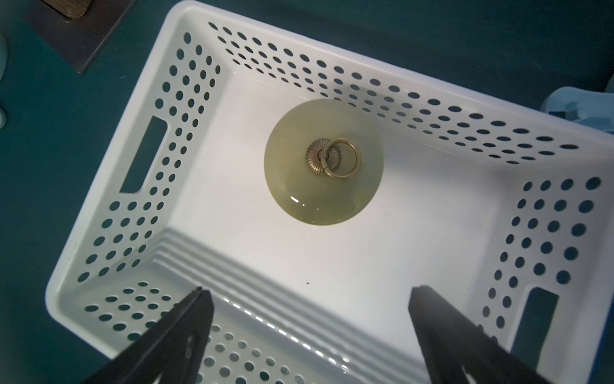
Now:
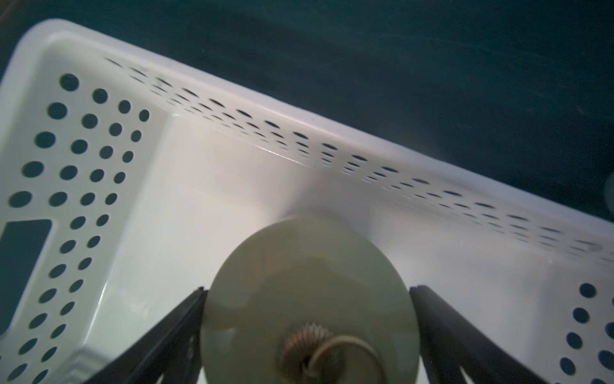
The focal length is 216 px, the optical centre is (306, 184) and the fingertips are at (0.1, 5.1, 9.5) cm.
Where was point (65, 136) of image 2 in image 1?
[181, 71]
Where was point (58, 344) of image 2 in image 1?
[159, 216]
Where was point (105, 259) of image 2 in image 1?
[187, 167]
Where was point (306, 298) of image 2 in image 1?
[319, 129]
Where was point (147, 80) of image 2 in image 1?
[229, 38]
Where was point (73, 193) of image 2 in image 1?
[179, 110]
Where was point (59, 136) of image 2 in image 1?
[179, 70]
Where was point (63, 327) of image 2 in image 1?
[162, 205]
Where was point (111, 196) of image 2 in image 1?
[195, 120]
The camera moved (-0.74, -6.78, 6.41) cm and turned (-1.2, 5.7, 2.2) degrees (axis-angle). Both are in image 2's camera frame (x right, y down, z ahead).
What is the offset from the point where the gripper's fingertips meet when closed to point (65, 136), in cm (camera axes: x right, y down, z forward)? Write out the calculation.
In image 1: (181, 71)
Lens distortion: small
Without the rotation = (181, 71) rotated by (1.2, -5.7, -2.2) degrees = (144, 63)
Parallax in x = 144 - 65 = 79 px
Pixels from centre = 144 - 306 = -162 px
Depth = (focal length · move right - pixels from centre · move ahead) / parallax = (216 · (-0.74) - (-162) · 6.41) / 79 = (-159.84 - (-1038.42)) / 79 = 878.58 / 79 = 11.1 cm
Right of the camera ≈ -12.5 cm
Down from the camera ≈ -2.2 cm
Offset = (right, down, depth) - fingertips = (-12.5, -2.2, 11.1) - (0.1, 5.1, 9.5) = (-12.6, -7.3, 1.6) cm
Would the fingertips close on that exact spot? no
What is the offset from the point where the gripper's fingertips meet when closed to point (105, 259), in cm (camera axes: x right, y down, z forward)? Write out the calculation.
In image 1: (187, 167)
Lens distortion: small
Without the rotation = (187, 167) rotated by (1.2, -5.7, -2.2) degrees = (156, 167)
Parallax in y = 167 - 259 = -92 px
Pixels from centre = 167 - 184 = -17 px
Depth = (focal length · move down - pixels from centre · move ahead) / parallax = (216 · (-6.78) - (-17) · 6.41) / (-92) = (-1464.48 - (-108.97)) / (-92) = -1355.51 / (-92) = 14.7 cm
Right of the camera ≈ -13.8 cm
Down from the camera ≈ 4.8 cm
Offset = (right, down, depth) - fingertips = (-13.8, 4.8, 14.7) - (0.1, 5.1, 9.5) = (-13.9, -0.3, 5.2) cm
Would the fingertips close on that exact spot? no
